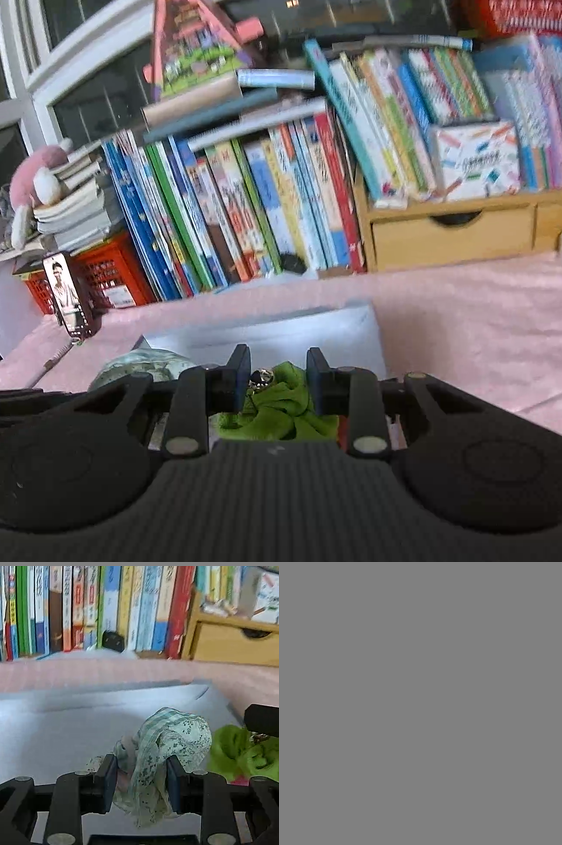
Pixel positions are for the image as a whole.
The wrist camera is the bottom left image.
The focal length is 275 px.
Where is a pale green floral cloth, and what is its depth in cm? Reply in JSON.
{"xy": [166, 746], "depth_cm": 13.8}
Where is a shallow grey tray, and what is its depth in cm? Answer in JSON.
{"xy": [27, 728], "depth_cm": 29.7}
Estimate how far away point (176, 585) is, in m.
0.425
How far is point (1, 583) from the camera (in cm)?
33.9
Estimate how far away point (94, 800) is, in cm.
9.5
